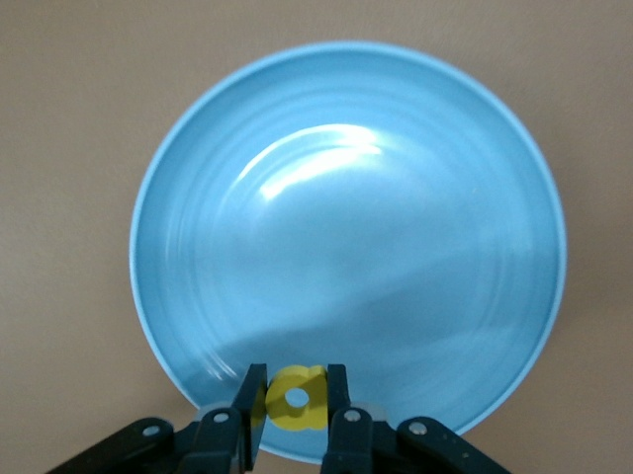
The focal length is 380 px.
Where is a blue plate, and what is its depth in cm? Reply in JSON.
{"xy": [348, 206], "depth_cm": 18.9}
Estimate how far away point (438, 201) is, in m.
0.187
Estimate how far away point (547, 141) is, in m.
0.185
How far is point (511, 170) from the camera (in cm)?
17.3
